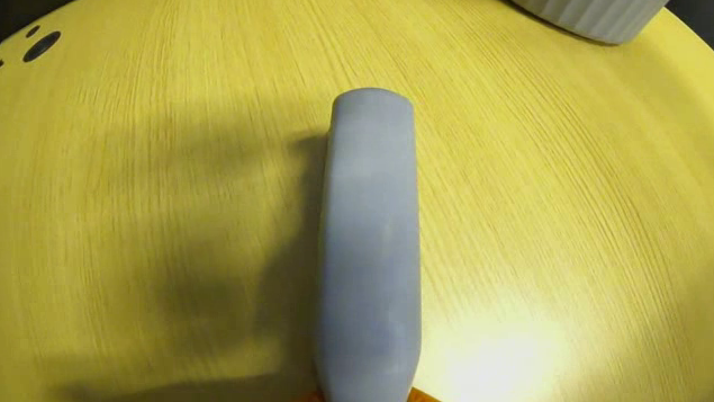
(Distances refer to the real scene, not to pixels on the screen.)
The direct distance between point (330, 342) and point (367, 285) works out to 0.9 inches.
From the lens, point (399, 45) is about 8.8 inches away.
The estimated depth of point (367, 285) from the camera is 4.3 inches.
